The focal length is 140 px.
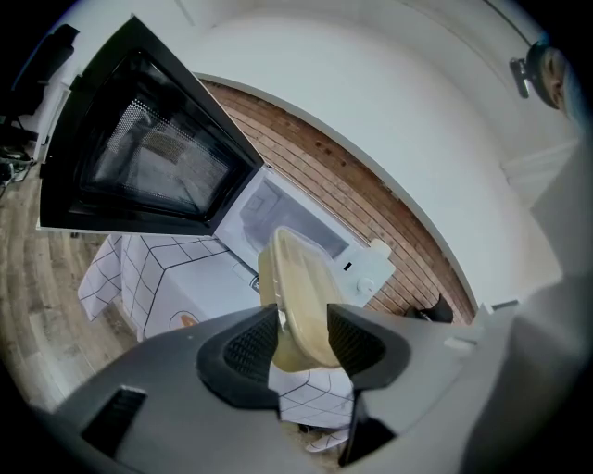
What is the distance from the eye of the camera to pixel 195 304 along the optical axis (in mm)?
180

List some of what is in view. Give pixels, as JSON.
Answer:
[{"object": "food container", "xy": [294, 294]}]

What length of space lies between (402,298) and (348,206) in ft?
2.430

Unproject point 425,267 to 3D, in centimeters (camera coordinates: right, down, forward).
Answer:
(89.5, 21.3, 76.8)

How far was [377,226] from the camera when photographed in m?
0.767

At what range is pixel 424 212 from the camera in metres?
0.614

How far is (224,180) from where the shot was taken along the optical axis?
0.274m

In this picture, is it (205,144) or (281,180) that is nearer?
(205,144)

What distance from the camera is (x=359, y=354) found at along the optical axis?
0.193ft

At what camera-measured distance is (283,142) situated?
76.1 cm

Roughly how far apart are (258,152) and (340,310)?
32.3cm

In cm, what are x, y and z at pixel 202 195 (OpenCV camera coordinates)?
(-20.1, -8.7, 25.5)

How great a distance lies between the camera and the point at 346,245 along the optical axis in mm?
339

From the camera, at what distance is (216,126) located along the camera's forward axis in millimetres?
163

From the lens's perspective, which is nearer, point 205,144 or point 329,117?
point 205,144

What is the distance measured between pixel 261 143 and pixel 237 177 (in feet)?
2.199

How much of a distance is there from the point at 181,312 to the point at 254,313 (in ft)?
0.702
